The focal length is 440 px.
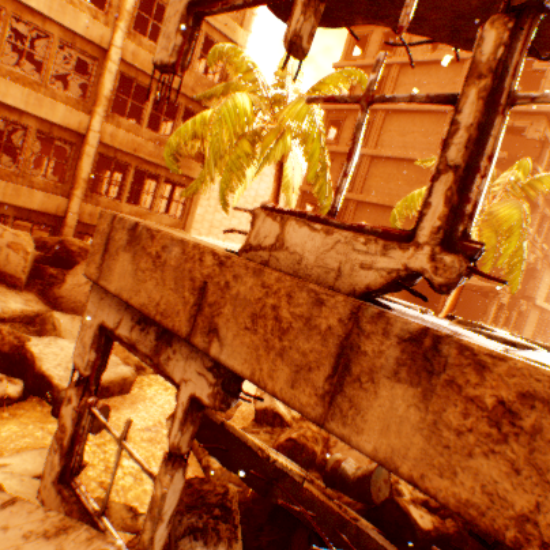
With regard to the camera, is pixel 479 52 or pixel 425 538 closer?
pixel 479 52

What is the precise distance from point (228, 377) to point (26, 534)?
5.02 feet

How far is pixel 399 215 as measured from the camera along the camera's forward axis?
60.2ft

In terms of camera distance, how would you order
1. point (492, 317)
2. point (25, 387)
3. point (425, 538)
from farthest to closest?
point (492, 317) > point (25, 387) > point (425, 538)

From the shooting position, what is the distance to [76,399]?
4.25m

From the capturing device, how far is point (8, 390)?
7732 millimetres

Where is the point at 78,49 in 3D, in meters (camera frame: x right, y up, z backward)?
(-6.60, 7.56, -14.99)

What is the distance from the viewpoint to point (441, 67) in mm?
27199

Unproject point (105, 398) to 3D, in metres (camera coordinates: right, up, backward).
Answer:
(-3.49, -2.56, -9.03)

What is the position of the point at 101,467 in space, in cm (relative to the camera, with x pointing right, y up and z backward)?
(-270, -301, -679)

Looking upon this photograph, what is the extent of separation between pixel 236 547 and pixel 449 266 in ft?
10.3

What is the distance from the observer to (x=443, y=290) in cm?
206

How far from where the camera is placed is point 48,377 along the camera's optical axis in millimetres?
8181

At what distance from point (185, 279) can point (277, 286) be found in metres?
0.89

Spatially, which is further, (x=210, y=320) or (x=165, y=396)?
(x=165, y=396)

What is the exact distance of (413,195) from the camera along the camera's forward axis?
60.0 feet

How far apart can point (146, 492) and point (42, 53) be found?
19.6 m

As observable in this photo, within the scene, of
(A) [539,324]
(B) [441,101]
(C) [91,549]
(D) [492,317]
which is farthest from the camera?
(A) [539,324]

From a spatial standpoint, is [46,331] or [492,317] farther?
[492,317]

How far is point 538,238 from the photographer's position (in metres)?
27.9

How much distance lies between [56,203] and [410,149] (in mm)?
21116

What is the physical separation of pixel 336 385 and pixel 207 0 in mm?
3400

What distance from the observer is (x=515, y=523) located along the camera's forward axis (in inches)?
63.3
